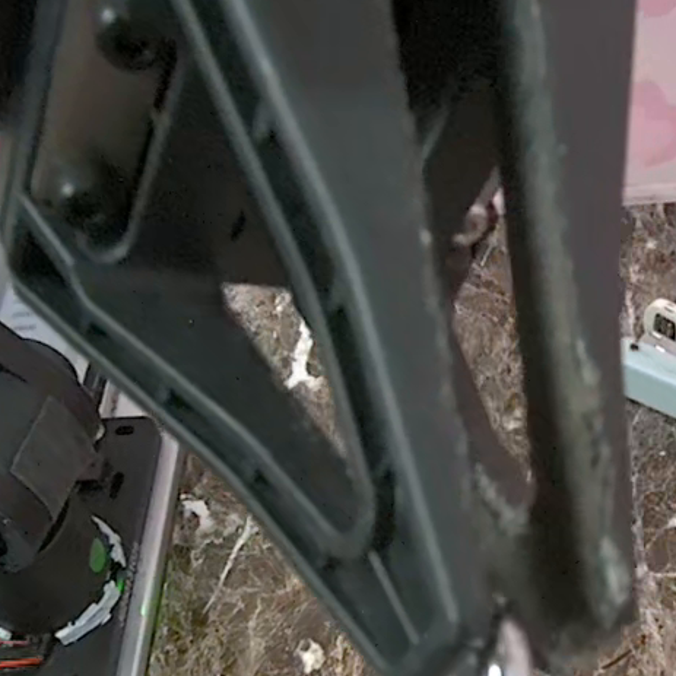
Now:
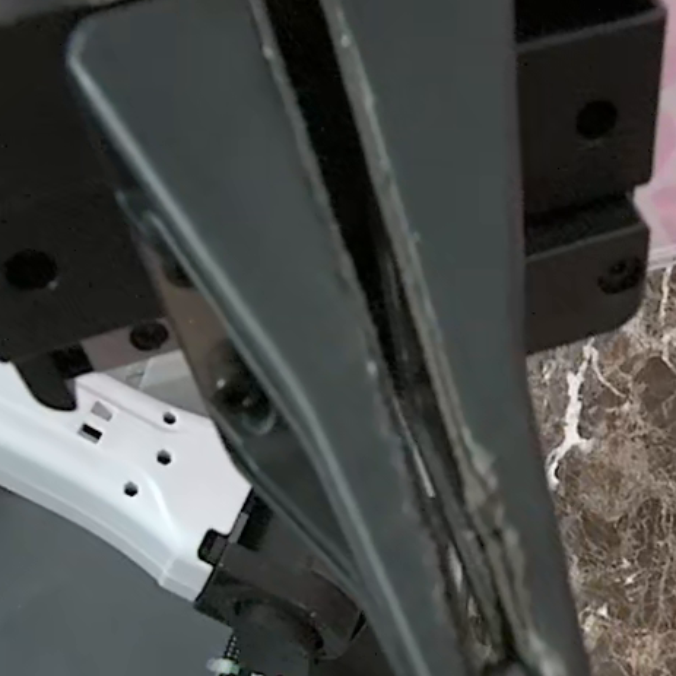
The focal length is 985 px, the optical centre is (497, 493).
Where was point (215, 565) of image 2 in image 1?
out of view
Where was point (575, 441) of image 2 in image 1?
[302, 378]
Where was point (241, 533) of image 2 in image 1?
out of view
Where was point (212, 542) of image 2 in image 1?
out of view
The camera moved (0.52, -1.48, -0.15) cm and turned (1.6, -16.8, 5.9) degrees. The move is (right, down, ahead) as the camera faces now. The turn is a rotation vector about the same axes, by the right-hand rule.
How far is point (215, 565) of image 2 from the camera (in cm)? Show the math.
Same point in image 1: out of view, so can't triangulate
Depth by eye ≈ 40.4 cm
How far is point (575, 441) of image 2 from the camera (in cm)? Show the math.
Same point in image 1: (302, 378)
Lens distortion: small, but non-square pixels can throw off triangulation
Depth by eye ≈ 58.0 cm
